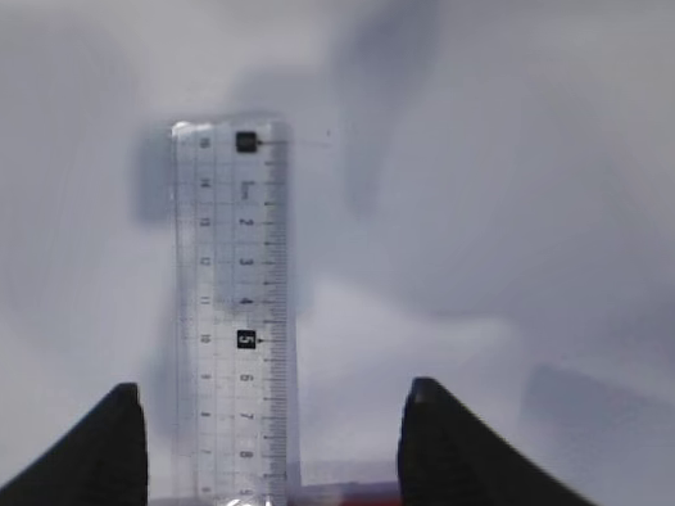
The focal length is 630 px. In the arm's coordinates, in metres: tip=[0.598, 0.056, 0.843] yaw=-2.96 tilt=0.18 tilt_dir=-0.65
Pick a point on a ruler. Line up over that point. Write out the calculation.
Ruler: pixel (229, 162)
Where the gripper would land: (288, 313)
Offset right in the image ~ -0.016 m
Offset up in the image ~ 0.039 m
Image right, in the arm's axes = (cos(yaw), sin(yaw)) = (cos(-2.96), sin(-2.96)) = (-0.984, -0.181)
Image up, in the arm's axes = (-sin(yaw), cos(yaw)) = (0.181, -0.984)
Move = offset right * image right + offset up * image up = -0.016 * (-0.984, -0.181) + 0.039 * (0.181, -0.984) = (0.023, -0.035) m
Goal = tip + move = (0.598, 0.056) + (0.023, -0.035) = (0.621, 0.021) m
Length of the move = sqrt(0.023**2 + (-0.035)**2) = 0.042 m
Lined up already (within 0.02 m)? 0.042 >= 0.02, so no
